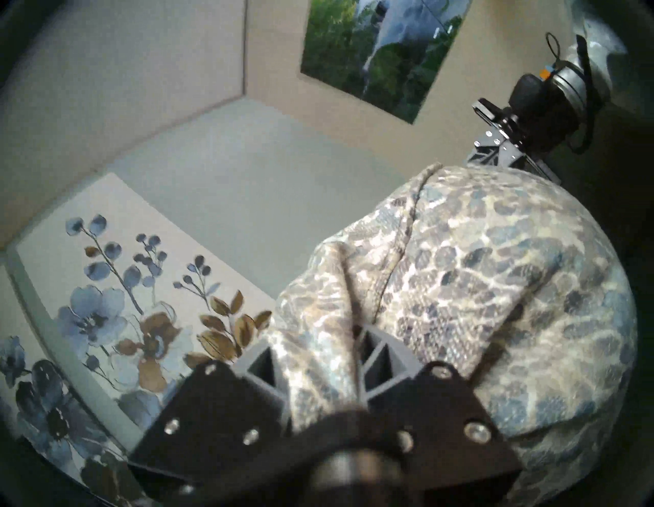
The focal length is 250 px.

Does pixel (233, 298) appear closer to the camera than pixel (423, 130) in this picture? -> yes
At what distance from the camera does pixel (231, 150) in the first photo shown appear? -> around 136.7 cm
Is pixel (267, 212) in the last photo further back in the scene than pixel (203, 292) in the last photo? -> yes
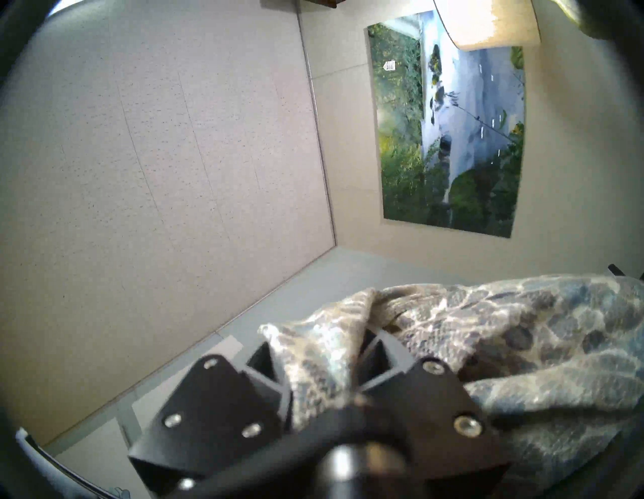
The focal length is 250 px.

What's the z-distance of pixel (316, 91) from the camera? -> around 162.0 cm
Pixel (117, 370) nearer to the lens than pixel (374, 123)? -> yes
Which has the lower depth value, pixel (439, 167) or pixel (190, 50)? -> pixel (190, 50)
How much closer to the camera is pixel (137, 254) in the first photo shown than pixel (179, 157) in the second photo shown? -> 25.2 cm
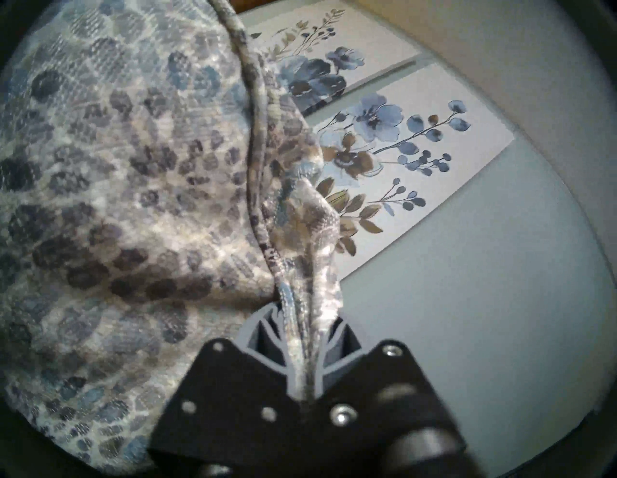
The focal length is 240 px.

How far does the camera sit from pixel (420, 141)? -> around 100.1 cm
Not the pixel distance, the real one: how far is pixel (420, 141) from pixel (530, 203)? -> around 62.2 cm
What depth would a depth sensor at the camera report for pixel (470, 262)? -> around 87.6 cm
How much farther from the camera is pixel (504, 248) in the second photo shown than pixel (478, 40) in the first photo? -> 37.5 cm
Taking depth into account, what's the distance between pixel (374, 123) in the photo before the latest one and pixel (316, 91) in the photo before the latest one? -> around 51.5 cm
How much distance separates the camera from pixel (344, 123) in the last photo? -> around 103.5 cm
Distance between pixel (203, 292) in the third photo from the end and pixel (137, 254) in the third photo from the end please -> around 31.4 cm
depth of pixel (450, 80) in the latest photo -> around 111.2 cm
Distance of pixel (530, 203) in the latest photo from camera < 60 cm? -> no
